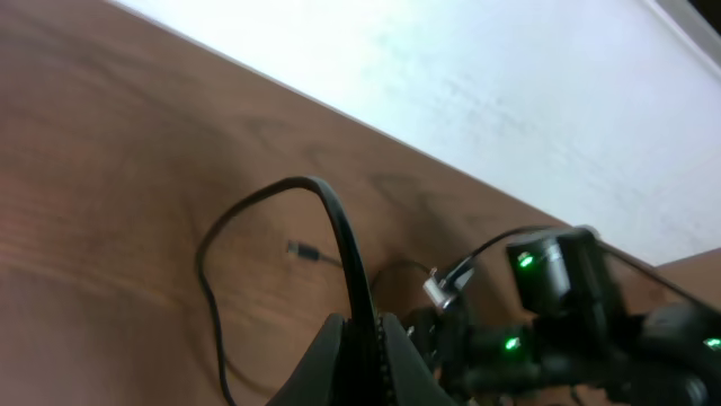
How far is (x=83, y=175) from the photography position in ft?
1.196

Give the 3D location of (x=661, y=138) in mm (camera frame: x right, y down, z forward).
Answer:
(502, -110, 608)

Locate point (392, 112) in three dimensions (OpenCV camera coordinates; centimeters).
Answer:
(4.8, -14.8, 59.4)

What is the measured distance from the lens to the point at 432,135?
0.633m

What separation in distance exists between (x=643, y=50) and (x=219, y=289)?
61.2 centimetres

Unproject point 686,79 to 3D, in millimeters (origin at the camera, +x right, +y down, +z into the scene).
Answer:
(461, -177, 517)

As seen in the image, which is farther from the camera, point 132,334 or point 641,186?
point 641,186

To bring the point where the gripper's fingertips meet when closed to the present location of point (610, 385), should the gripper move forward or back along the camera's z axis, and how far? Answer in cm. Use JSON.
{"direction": "forward", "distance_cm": 15.8}

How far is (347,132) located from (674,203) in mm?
704

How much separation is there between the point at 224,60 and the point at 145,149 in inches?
7.47

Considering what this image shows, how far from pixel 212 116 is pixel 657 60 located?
603 millimetres

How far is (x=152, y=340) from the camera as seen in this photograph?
1.102 feet

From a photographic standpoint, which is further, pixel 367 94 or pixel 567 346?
pixel 367 94

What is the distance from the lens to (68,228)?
0.339 metres

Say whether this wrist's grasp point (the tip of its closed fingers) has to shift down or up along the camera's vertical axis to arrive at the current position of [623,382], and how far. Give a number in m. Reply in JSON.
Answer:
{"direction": "down", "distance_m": 0.087}

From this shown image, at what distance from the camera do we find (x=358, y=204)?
1.759 feet

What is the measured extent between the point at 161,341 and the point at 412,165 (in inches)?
17.73

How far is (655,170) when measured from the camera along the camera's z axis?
0.675 metres

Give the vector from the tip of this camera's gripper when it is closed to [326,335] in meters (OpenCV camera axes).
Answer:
(-0.007, -0.005, -0.016)

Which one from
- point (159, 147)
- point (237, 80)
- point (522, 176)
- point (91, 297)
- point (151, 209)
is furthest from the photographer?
point (522, 176)

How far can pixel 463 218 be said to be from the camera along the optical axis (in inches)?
25.49

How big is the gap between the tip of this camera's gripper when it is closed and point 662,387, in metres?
0.242

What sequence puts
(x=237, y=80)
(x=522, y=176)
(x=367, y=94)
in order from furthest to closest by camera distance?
(x=522, y=176)
(x=367, y=94)
(x=237, y=80)

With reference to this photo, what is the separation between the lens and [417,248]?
0.559 metres

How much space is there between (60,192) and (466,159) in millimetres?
589

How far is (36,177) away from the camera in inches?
13.53
